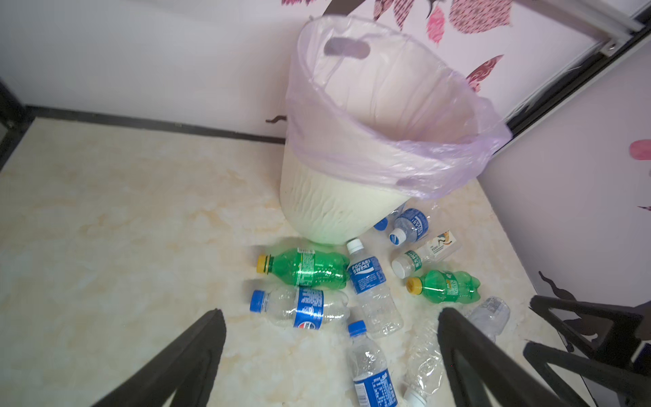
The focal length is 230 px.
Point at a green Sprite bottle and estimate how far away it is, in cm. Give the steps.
Pixel: (303, 267)
Endpoints: (257, 262), (347, 272)
Apparent size = √((347 - 257)² + (272 - 262)²) = 91 px
Physical size ≈ 15.6 cm
Distance from the camera = focal length · physical size / apparent size = 230 · 15.6 / 91 = 39.4 cm
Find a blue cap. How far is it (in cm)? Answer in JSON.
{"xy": [358, 327], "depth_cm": 38.3}
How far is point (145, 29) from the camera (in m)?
0.38
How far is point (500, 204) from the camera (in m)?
0.76
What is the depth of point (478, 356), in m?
0.07
